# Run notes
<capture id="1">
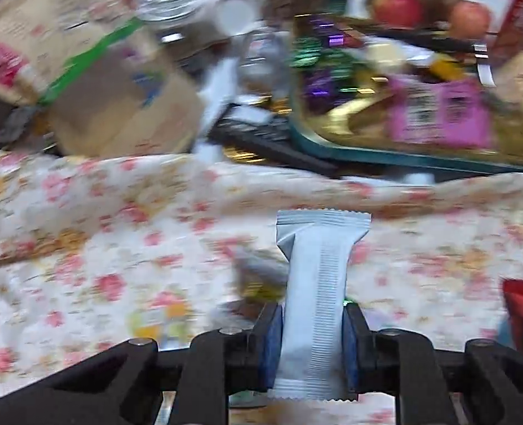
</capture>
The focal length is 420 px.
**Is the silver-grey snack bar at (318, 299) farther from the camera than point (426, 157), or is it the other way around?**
Point (426, 157).

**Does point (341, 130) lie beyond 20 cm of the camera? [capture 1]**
Yes.

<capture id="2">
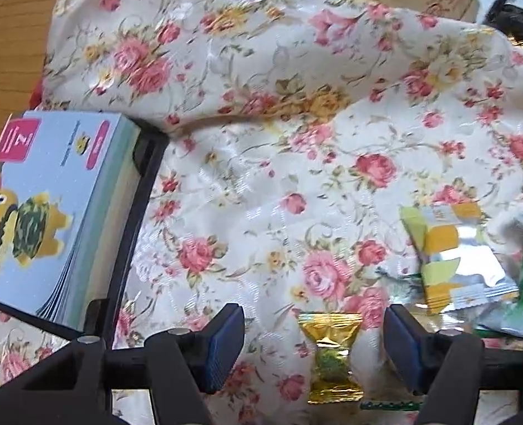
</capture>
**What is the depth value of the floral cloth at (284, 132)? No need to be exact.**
27 cm.

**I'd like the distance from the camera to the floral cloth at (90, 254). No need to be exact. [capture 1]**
34 cm.

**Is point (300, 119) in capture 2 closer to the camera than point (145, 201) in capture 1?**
Yes.

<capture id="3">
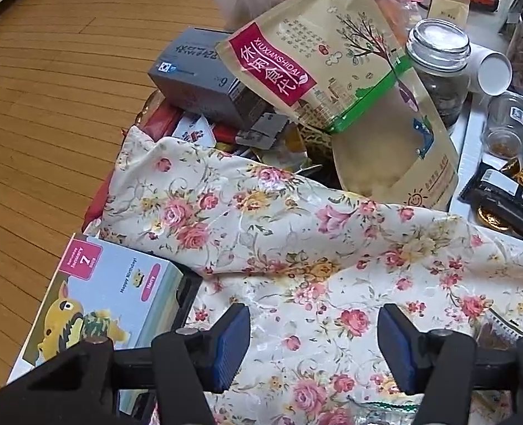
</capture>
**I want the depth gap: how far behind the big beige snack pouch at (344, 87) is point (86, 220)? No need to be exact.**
10 cm.

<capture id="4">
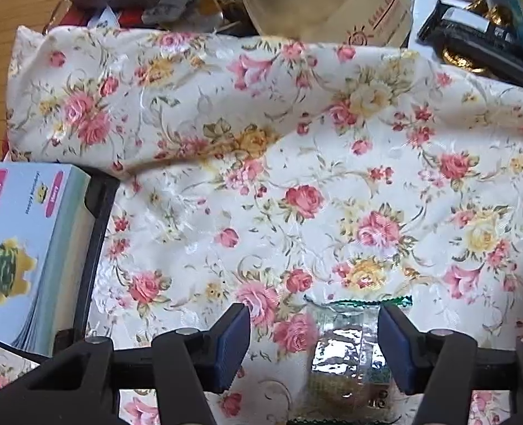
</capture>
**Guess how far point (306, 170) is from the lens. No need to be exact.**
29 cm.

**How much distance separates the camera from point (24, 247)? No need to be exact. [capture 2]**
23 cm.

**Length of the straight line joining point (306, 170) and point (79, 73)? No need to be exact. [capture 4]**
19 cm.

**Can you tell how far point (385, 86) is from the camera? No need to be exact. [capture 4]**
26 cm.

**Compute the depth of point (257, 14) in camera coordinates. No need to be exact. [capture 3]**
34 cm.

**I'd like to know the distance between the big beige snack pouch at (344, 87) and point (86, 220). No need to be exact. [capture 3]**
30 cm.

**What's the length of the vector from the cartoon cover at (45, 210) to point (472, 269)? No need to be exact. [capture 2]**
25 cm.

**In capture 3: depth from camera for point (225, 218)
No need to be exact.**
34 cm.

